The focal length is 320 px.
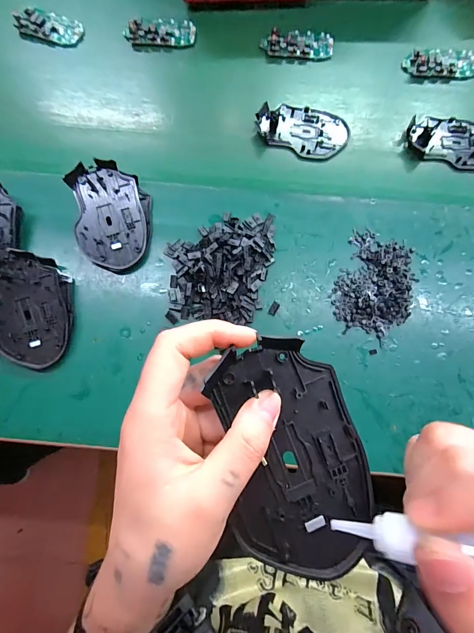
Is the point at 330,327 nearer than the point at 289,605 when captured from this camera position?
No

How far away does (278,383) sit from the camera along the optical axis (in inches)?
6.64

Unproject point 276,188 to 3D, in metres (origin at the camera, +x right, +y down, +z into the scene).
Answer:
(0.048, -0.154, 0.383)

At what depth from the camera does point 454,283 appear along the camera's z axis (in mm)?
350

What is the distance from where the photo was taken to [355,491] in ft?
0.534

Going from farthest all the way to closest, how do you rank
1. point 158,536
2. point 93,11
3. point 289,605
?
point 93,11
point 289,605
point 158,536

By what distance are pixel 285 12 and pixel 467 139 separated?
1.035 feet

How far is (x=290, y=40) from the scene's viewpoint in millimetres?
434

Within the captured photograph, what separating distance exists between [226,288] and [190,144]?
0.206 m

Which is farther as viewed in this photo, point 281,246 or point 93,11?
point 93,11

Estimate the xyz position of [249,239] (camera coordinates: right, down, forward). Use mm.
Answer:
(14, -86, 353)

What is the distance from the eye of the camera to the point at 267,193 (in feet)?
1.244

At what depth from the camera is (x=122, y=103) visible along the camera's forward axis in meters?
0.420

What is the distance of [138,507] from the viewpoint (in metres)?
0.139

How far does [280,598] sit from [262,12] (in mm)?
698

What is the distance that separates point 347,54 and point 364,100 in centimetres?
8.1

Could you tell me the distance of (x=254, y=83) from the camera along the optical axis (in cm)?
42.1

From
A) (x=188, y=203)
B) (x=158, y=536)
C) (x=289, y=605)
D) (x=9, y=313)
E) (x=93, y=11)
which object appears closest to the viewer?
(x=158, y=536)

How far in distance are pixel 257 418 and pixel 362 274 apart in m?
0.256

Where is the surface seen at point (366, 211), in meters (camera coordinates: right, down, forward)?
(0.151, -0.122, 0.369)

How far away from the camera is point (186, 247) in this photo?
0.353 m

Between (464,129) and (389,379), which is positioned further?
(464,129)

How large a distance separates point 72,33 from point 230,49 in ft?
0.735
